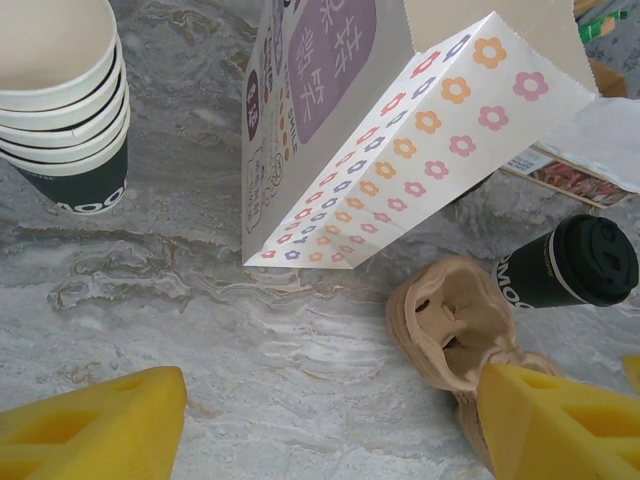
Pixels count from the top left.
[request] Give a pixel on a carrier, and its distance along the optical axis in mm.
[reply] (450, 320), 385 millimeters
